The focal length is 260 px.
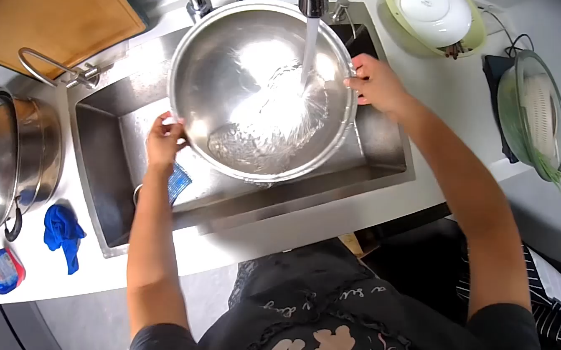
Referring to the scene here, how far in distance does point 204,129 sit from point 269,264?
0.947 ft

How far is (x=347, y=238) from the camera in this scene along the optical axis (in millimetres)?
1109

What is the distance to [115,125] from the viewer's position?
62.9 cm

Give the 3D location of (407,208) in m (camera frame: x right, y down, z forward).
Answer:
(0.284, 0.069, 0.522)

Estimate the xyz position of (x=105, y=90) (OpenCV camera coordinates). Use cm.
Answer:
(-47.6, -25.2, 56.3)

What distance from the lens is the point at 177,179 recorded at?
0.653m

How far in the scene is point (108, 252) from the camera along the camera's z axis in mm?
462

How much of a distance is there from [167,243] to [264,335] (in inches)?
7.94

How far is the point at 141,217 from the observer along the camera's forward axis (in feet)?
1.100

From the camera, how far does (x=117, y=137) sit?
2.064 ft

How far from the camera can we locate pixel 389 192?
526mm

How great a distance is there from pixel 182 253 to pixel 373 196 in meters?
0.435

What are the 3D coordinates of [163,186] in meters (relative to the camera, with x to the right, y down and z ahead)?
(-0.188, 0.014, 0.383)

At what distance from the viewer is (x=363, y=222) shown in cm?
52.0

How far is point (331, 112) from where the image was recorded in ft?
1.498
